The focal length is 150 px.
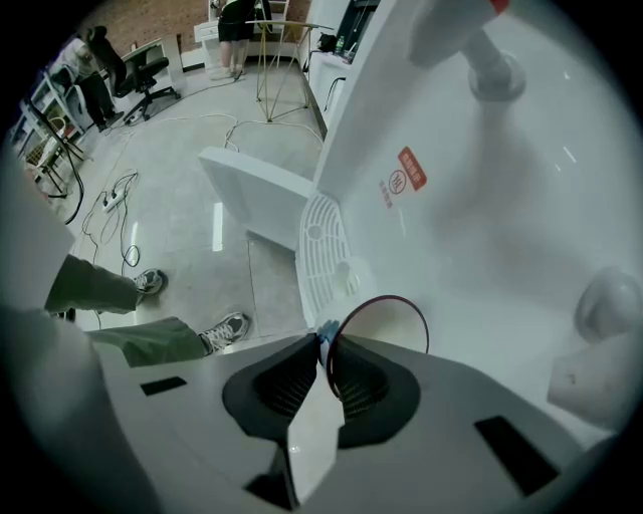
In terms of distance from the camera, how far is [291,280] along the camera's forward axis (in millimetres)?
623

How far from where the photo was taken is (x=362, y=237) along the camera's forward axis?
19.7 cm

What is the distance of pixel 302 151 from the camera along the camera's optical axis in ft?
2.773

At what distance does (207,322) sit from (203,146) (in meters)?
1.029

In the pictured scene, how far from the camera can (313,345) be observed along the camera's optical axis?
97 millimetres

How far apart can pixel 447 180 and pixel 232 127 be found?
1.306 m

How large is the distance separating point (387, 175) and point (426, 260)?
9.1 cm

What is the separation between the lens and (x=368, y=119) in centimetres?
12.0

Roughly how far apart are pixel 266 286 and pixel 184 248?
42.3cm

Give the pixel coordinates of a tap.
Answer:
[480,45]

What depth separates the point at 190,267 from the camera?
1.711 ft

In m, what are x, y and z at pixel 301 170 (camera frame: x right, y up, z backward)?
(-0.138, 0.509, -0.804)

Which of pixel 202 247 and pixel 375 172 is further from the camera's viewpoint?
pixel 202 247

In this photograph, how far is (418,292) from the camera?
0.120 metres

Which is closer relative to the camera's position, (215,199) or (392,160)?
(392,160)

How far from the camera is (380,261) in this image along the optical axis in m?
0.167

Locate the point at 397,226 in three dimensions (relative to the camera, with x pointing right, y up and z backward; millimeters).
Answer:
(69, 30, -136)

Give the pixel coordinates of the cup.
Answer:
(387,324)

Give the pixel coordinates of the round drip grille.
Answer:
[323,251]

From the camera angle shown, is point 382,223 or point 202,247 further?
point 202,247
